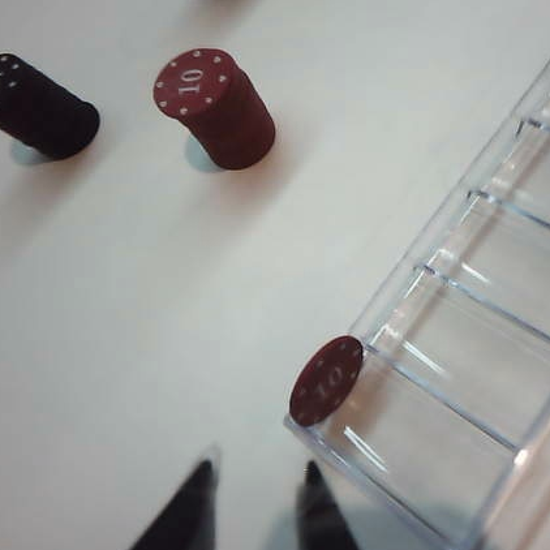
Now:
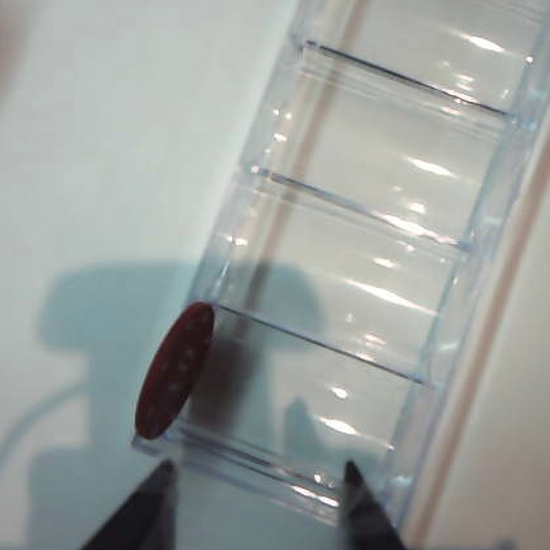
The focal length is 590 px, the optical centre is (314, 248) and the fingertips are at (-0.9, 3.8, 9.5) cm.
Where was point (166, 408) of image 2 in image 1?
[313, 405]
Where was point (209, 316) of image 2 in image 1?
[359, 351]
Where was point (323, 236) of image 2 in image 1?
[461, 326]
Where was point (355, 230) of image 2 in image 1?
[485, 328]
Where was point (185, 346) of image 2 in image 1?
[338, 359]
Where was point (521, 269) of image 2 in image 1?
out of view
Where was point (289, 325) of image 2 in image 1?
[422, 381]
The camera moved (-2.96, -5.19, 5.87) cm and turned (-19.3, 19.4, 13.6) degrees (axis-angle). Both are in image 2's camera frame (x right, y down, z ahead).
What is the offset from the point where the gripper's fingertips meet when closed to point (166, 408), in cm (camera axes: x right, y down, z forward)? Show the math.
In image 1: (313, 405)
Lens distortion: small
Without the rotation = (313, 405) rotated by (19.3, -19.4, -13.6) degrees = (123, 226)
Parallax in y = 226 - 408 = -182 px
Pixels from centre = 226 - 248 = -22 px
Depth = (focal length × move down - pixels from centre × move ahead) / parallax = (590 × (-5.19) - (-22) × 5.87) / (-182) = (-3062.1 - (-129.14)) / (-182) = -2932.96 / (-182) = 16.1 cm
Right of the camera = (x - centre x) × depth / focal length = (166 - 314) × 16.1 / 590 = -4.0 cm
Down from the camera = (y - centre y) × depth / focal length = (408 - 248) × 16.1 / 590 = 4.4 cm
Offset = (right, down, depth) - fingertips = (-4.0, 4.4, 16.1) - (-0.9, 3.8, 9.5) = (-3.1, 0.6, 6.6) cm
Would the fingertips close on that exact spot? no
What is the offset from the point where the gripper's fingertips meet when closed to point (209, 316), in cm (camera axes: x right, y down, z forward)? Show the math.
In image 1: (359, 351)
Lens distortion: small
Without the rotation = (359, 351) rotated by (19.3, -19.4, -13.6) degrees = (155, 161)
Parallax in y = 161 - 316 = -155 px
Pixels from centre = 161 - 248 = -87 px
Depth = (focal length × move down - pixels from centre × move ahead) / parallax = (590 × (-5.19) - (-87) × 5.87) / (-155) = (-3062.1 - (-510.69)) / (-155) = -2551.41 / (-155) = 16.5 cm
Right of the camera = (x - centre x) × depth / focal length = (209 - 314) × 16.5 / 590 = -2.9 cm
Down from the camera = (y - centre y) × depth / focal length = (316 - 248) × 16.5 / 590 = 1.9 cm
Offset = (right, down, depth) - fingertips = (-2.9, 1.9, 16.5) - (-0.9, 3.8, 9.5) = (-2.0, -1.9, 7.0) cm
Would the fingertips close on that exact spot? no
